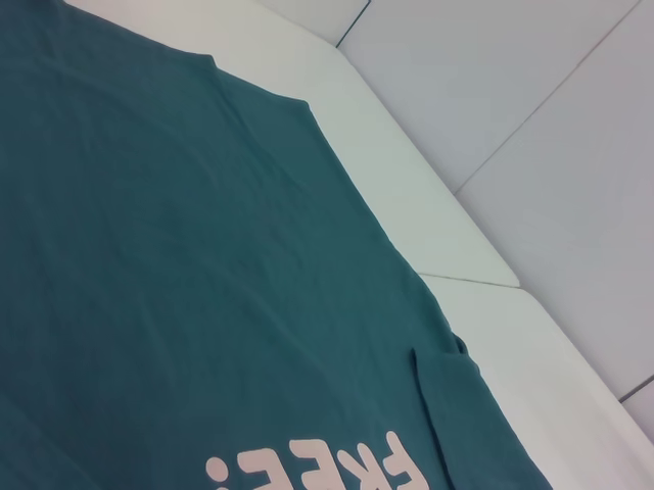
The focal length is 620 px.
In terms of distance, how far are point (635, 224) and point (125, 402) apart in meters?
0.745

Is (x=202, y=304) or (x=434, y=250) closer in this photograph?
(x=202, y=304)

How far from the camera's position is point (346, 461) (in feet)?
1.293

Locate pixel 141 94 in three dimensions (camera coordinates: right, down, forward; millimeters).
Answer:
(-159, -139, 560)

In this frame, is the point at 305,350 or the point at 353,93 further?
the point at 353,93

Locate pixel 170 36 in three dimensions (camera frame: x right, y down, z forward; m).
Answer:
(-0.170, -0.242, 0.711)

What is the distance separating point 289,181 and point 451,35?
567mm

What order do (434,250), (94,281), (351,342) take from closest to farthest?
1. (94,281)
2. (351,342)
3. (434,250)

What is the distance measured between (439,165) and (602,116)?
259 millimetres

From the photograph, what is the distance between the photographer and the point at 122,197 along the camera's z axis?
43.8cm

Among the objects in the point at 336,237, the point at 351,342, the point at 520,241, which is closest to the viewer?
the point at 351,342

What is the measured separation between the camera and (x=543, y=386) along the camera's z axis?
693 mm

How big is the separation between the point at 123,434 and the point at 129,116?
0.300m

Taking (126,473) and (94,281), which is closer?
(126,473)

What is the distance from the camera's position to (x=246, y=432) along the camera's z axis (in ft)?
1.170

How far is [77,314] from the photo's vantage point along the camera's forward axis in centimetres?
33.8

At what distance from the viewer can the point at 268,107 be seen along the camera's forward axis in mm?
738

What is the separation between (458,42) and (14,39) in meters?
0.744

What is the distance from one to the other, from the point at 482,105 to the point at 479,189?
13.6 cm

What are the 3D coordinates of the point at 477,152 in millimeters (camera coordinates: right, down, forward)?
(253, -156, 1004)

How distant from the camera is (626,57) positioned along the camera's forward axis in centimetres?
86.9

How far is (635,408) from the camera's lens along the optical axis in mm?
816

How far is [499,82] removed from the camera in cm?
99.1
